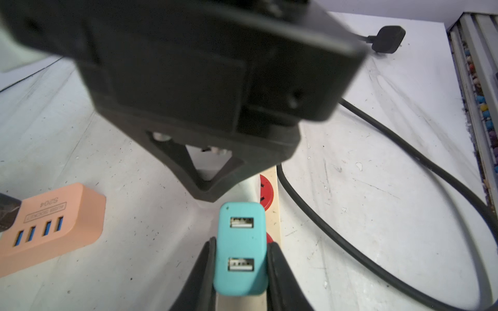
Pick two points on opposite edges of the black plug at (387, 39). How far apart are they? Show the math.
True size ≈ 4.2 cm
Opposite edges: (380, 28), (395, 51)
Apparent size = √((395 - 380)² + (51 - 28)²) = 27 px
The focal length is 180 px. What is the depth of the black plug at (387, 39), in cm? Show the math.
Distance = focal length · true size / apparent size = 180 · 4.2 / 27 = 28.0 cm
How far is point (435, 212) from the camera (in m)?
0.160
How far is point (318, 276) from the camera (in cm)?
14.1
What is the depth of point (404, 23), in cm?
35.6
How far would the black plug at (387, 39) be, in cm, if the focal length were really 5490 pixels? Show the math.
Distance = focal length · true size / apparent size = 5490 · 4.2 / 27 = 854.0 cm
